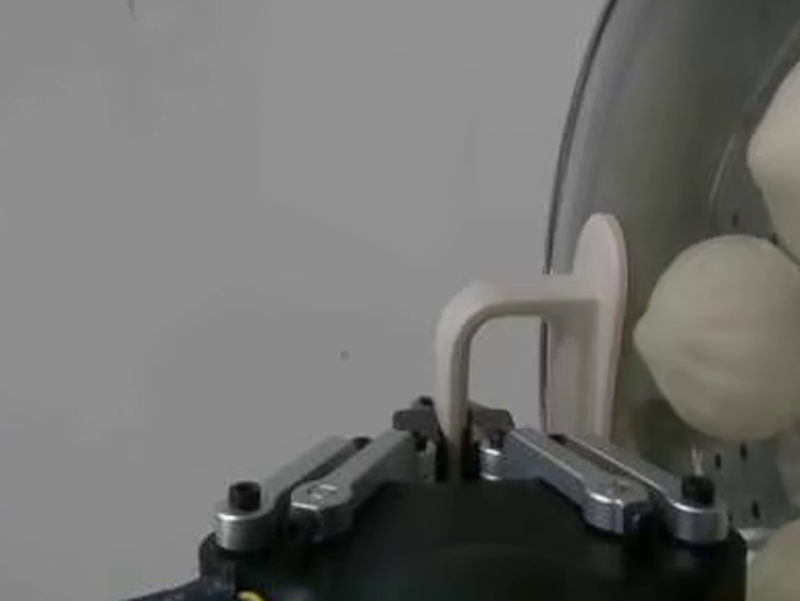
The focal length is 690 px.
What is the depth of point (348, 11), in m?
0.434
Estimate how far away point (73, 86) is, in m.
0.441
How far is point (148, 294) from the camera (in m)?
0.467
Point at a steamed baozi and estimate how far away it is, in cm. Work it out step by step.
Pixel: (724, 333)
Opposite edges: (712, 240), (737, 440)
Size in the image = √((737 − 712)² + (440 − 240)²) = 202 px
Real size ≈ 7.4 cm
Distance = focal length × real size ÷ size in the image = 690 × 7.4 ÷ 202 = 25.3 cm
